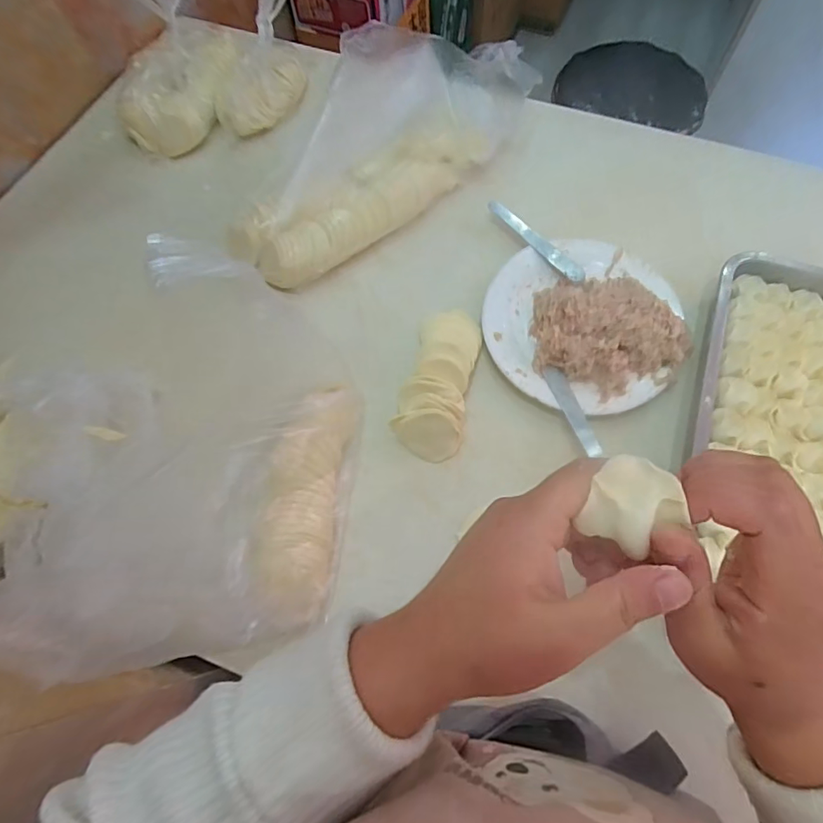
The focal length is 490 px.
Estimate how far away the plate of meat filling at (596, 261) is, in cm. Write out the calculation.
Edge pixels: (481, 310), (682, 310)
Actual size ≈ 22.7 cm
Apparent size = 682 - 481 = 201 px
Distance = focal length × actual size / apparent size = 490 × 22.7 / 201 = 55.3 cm
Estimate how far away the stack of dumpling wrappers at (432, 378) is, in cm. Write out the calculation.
Edge pixels: (454, 310), (424, 460)
Actual size ≈ 16.4 cm
Apparent size = √((454 - 424)² + (460 - 310)²) = 153 px
Distance = focal length × actual size / apparent size = 490 × 16.4 / 153 = 52.5 cm
